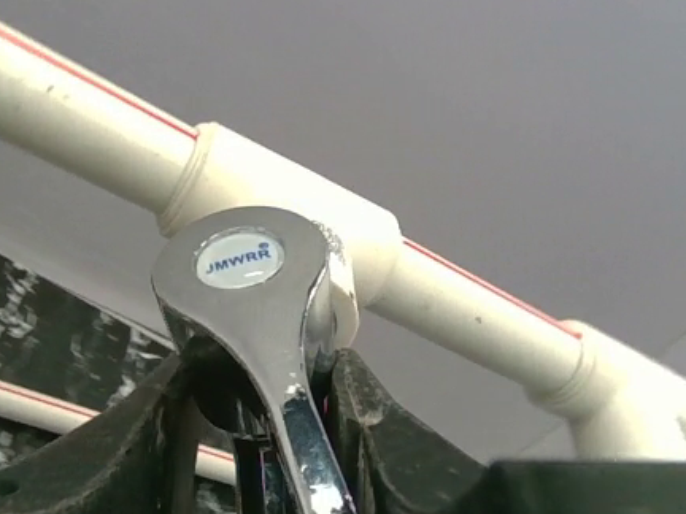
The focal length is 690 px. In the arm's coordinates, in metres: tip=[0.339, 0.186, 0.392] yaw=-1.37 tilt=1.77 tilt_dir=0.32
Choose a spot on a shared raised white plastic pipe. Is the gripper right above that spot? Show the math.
Shared raised white plastic pipe: pixel (23, 92)
Where the gripper would land: (261, 362)
Error right in the image ≈ -0.069 m
Error up in the image ≈ 0.044 m
Image right, in the arm's axes = (cos(yaw), sin(yaw)) = (cos(-1.37), sin(-1.37)) = (0.199, -0.980)
Image up, in the arm's axes = (-sin(yaw), cos(yaw)) = (0.980, 0.199)
Move = error right · image right + error up · image up = -0.069 · (0.199, -0.980) + 0.044 · (0.980, 0.199) = (0.029, 0.076) m
Goal = tip + move = (0.339, 0.186) + (0.029, 0.076) = (0.368, 0.262) m
Distance to move = √(0.029² + 0.076²) = 0.081 m
Lined up (within 0.02 m)? 0.081 ≥ 0.02, so no
